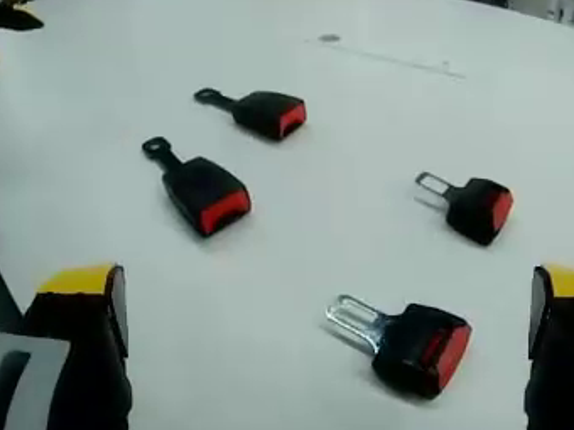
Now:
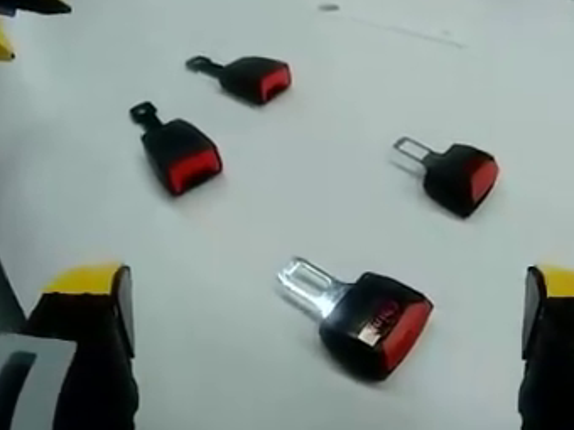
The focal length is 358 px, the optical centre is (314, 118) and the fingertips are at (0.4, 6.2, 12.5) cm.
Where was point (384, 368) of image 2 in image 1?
[436, 389]
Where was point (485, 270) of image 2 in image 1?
[509, 293]
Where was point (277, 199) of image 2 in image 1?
[310, 238]
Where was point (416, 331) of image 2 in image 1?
[460, 353]
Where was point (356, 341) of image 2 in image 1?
[410, 367]
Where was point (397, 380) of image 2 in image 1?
[445, 399]
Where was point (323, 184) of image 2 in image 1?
[352, 221]
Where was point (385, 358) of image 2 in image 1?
[438, 380]
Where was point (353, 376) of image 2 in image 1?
[405, 400]
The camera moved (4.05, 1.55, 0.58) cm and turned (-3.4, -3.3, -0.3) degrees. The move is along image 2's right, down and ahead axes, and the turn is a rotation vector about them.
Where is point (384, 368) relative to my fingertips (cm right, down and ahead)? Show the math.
Match in image 1: (436, 389)
Lens distortion: too large to triangulate
Depth ≈ 14.6 cm
Right of the camera ≈ 3.5 cm
Down from the camera ≈ 12.6 cm
Offset = (right, down, depth) - fingertips = (3.5, 12.6, 14.6) - (0.4, 6.2, 12.5) = (3.1, 6.4, 2.1) cm
Between the fingers? no
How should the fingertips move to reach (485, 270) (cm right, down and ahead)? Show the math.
Match in image 1: (509, 293)
Lens distortion: too large to triangulate
Depth ≈ 20.7 cm
Right of the camera ≈ 11.6 cm
Down from the camera ≈ 10.3 cm
Offset = (right, down, depth) - fingertips = (11.6, 10.3, 20.7) - (0.4, 6.2, 12.5) = (11.2, 4.1, 8.2) cm
Between the fingers? no
